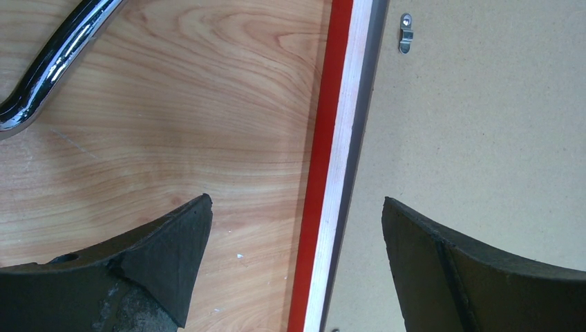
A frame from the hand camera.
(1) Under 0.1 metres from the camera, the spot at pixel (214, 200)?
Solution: no
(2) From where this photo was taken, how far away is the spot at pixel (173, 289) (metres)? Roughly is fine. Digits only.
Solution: 0.10
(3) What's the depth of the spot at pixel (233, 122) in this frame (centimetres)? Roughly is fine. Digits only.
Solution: 17
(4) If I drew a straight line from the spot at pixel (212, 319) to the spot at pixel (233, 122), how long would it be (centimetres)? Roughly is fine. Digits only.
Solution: 13
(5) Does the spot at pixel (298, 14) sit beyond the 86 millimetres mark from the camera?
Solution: yes
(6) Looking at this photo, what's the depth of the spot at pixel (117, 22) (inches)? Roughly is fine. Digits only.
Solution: 5
